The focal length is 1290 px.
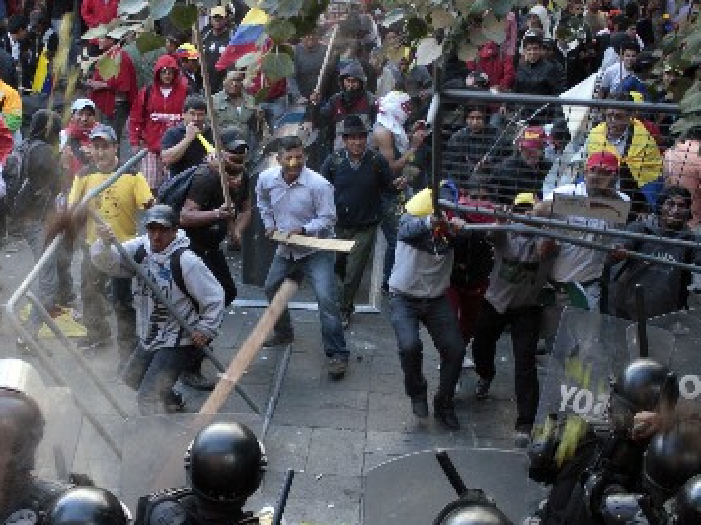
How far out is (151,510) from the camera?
400 centimetres

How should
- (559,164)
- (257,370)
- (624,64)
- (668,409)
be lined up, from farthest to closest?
(624,64) → (257,370) → (559,164) → (668,409)

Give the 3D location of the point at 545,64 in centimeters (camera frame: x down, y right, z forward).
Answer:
(-182, 179, 1198)

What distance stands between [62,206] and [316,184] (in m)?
1.69

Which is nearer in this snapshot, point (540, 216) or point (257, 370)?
point (540, 216)

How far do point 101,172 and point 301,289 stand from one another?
6.35 feet

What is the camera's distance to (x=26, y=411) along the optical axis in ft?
14.3

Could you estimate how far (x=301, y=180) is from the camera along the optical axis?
8605mm

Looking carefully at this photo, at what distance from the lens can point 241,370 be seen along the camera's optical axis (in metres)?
5.88

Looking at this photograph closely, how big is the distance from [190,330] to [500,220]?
2117 mm

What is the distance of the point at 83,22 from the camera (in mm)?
14850

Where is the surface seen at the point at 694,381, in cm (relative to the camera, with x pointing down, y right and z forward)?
(51, 146, 555)

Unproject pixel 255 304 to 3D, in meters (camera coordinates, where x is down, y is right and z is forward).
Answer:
(0.33, -0.73, 9.86)

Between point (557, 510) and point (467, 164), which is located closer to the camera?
point (557, 510)

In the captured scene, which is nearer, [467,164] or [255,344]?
[255,344]

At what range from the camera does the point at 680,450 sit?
14.8 feet

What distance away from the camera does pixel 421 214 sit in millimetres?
7670

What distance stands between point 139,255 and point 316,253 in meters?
1.63

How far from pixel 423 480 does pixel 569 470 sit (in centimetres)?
111

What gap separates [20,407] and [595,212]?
101 inches

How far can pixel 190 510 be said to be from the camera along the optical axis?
4.03 meters

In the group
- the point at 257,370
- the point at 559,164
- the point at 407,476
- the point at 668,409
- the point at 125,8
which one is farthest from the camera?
the point at 257,370

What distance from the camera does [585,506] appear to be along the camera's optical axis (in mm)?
4895
